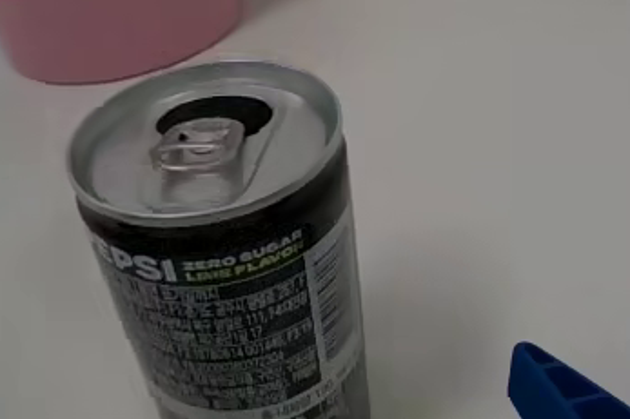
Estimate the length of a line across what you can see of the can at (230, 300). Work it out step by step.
Actual size ≈ 4.9 cm
Edges: (120, 319), (358, 279)
Size in pixels = √((358 − 120)² + (319 − 279)²) = 241 px
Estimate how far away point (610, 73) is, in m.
0.314
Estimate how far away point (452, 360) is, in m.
0.205
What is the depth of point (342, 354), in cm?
14.8
